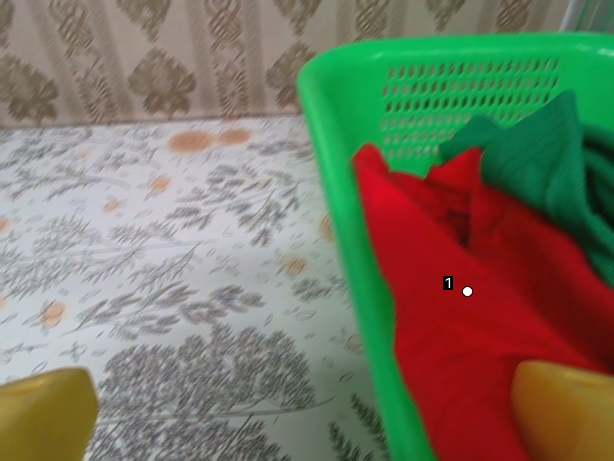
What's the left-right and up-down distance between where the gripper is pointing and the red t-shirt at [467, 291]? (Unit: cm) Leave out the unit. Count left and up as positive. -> (-4.4, 0.9)
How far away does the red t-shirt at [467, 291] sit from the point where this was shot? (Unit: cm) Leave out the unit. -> 11.2
